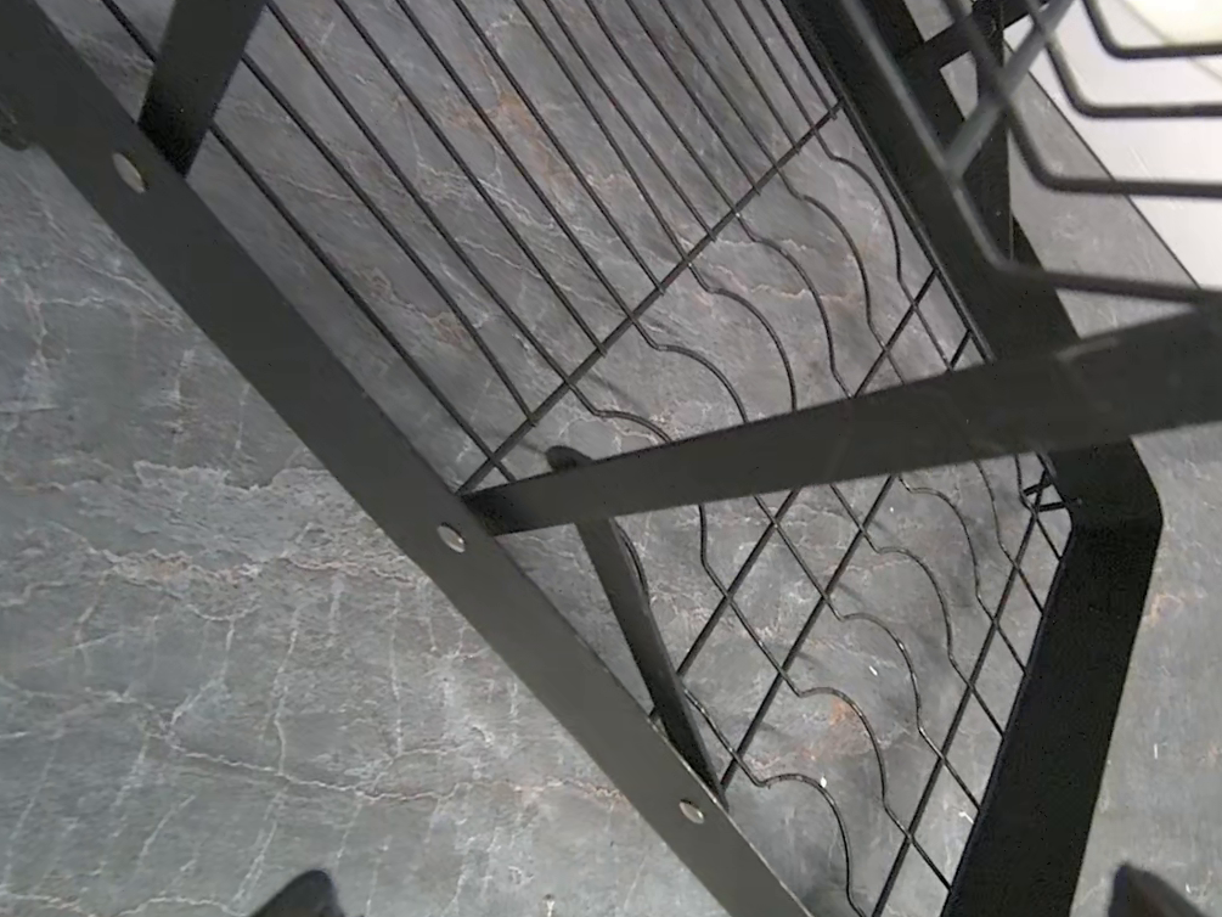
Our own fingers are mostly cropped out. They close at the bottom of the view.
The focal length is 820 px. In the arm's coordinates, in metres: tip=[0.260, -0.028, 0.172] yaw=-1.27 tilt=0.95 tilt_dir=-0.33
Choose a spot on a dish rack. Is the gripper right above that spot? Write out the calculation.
Dish rack: at (523, 37)
Going straight down, the gripper lands at: (320, 775)
Gap right in the image ≈ 0.040 m
Gap up in the image ≈ 0.231 m
Image right, in the arm's axes = (cos(yaw), sin(yaw)) = (cos(-1.27), sin(-1.27)) = (0.296, -0.955)
Image up, in the arm's axes = (-sin(yaw), cos(yaw)) = (0.955, 0.296)
Move = gap right × image right + gap up × image up = 0.040 × (0.296, -0.955) + 0.231 × (0.955, 0.296) = (0.232, 0.030) m
Target = tip + move = (0.260, -0.028) + (0.232, 0.030) = (0.492, 0.002) m
Length of the move = √(0.232² + 0.030²) = 0.234 m
Lined up (within 0.02 m)? 0.234 ≥ 0.02, so no
